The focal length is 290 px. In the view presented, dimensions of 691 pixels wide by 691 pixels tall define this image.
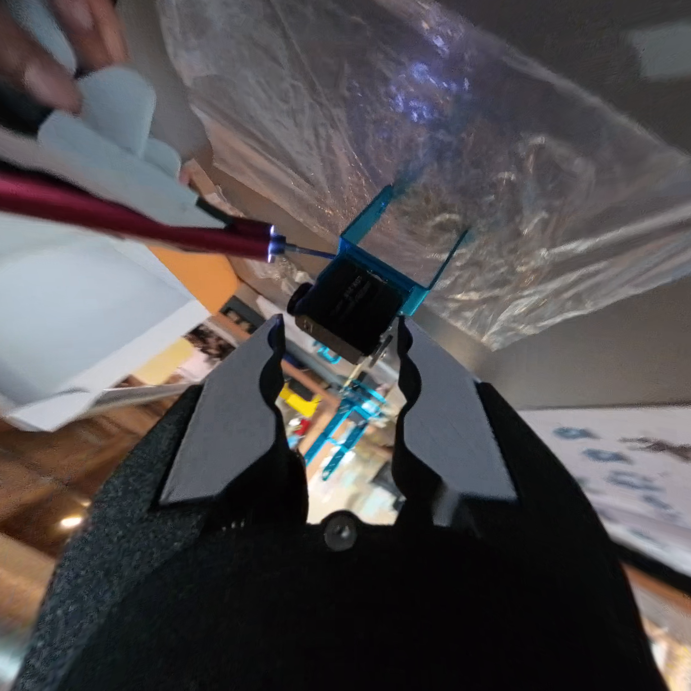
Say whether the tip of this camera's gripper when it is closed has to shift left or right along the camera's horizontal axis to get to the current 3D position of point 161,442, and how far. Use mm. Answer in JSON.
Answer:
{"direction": "left", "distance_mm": 46}

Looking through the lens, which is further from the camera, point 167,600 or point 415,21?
point 415,21

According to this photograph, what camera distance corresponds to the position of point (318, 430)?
270.2cm

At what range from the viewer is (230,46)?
0.167 metres

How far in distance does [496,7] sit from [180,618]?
0.595 ft

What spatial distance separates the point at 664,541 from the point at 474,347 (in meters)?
0.375

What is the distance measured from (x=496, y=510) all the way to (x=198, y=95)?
0.993 feet

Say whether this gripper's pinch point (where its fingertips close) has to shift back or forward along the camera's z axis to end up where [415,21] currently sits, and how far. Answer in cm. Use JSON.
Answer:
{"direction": "back", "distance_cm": 3.9}

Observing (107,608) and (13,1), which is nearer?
(107,608)

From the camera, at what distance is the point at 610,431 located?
0.261 meters

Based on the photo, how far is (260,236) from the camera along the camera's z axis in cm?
14.2

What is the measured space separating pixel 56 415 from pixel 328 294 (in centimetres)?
44.6

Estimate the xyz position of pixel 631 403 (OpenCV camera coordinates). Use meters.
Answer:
(0.216, 0.044, 0.219)

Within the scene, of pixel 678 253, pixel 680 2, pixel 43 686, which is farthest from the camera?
pixel 678 253

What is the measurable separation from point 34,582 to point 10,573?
156 millimetres

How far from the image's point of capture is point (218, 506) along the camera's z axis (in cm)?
6.0

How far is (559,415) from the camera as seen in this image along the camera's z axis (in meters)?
0.291

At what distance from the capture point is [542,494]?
0.062 meters

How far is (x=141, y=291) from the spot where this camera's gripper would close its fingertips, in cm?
55.3

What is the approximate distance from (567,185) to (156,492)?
186 mm

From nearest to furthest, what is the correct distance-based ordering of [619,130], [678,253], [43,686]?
[43,686] → [619,130] → [678,253]

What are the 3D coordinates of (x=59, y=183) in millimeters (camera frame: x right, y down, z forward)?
(-123, -70, 125)

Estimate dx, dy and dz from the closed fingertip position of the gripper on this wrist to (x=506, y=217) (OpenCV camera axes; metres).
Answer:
(0.088, -0.055, 0.005)

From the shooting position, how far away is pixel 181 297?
560 mm

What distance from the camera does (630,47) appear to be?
0.296ft

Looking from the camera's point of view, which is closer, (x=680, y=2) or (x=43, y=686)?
(x=43, y=686)

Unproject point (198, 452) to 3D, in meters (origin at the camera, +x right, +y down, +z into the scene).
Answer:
(-0.035, 0.026, 0.070)
